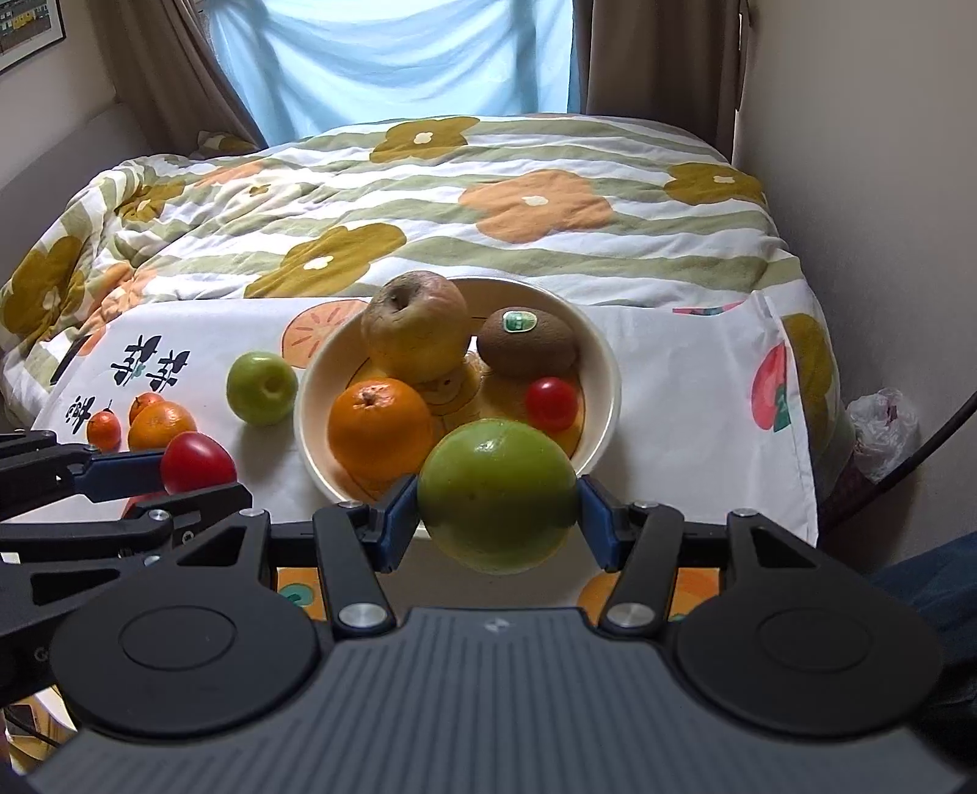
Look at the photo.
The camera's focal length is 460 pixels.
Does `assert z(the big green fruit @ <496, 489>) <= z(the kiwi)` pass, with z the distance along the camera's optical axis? Yes
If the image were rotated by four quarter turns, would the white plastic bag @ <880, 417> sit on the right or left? Right
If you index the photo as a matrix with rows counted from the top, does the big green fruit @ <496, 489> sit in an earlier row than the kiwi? No
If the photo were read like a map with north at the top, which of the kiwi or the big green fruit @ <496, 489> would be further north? The kiwi
